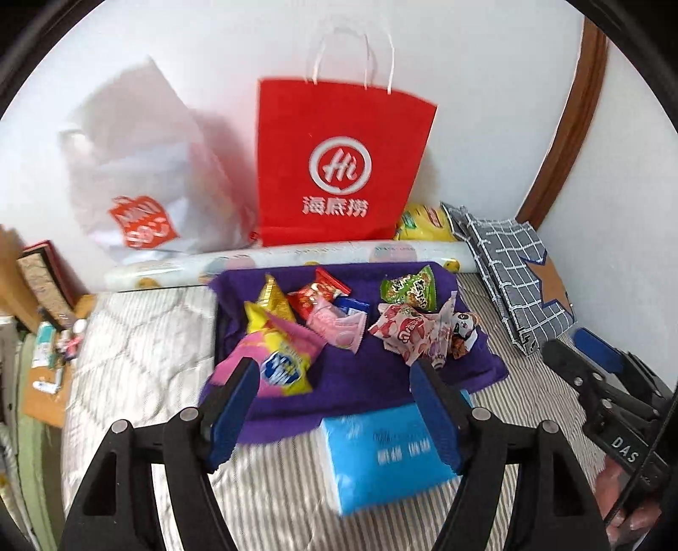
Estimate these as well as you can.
farthest of the pink packet at (339, 326) and the green packet at (409, 288): the green packet
camera range to the red paper bag at (339, 165): 32.2 centimetres
depth margin the rolled mat at (297, 259) over the white plastic bag at (144, 178): 13.3 centimetres
depth at the red packet at (318, 293): 32.8 centimetres
greater camera distance (the purple cloth at (365, 390), the blue tissue pack at (382, 454)): the purple cloth
